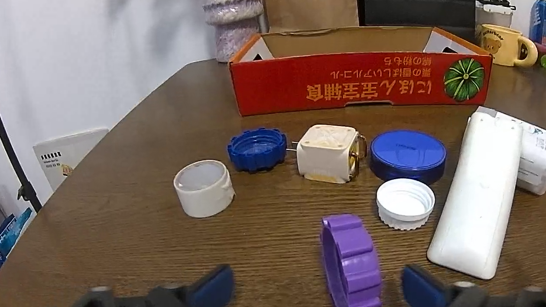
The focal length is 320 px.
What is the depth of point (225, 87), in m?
0.513
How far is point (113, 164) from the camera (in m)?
0.332
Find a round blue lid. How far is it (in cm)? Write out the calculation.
Location: (412, 155)
Endpoints: (370, 153), (445, 159)
Span in pixels = sqrt((445 - 370)**2 + (159 - 153)**2) = 75 px
Physical span ~ 6.4 cm
Depth = focal length * physical span / span in pixels = 320 * 6.4 / 75 = 27.3 cm
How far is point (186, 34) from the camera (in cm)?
72.3
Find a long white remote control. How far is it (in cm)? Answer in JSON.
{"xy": [470, 231], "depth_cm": 18.1}
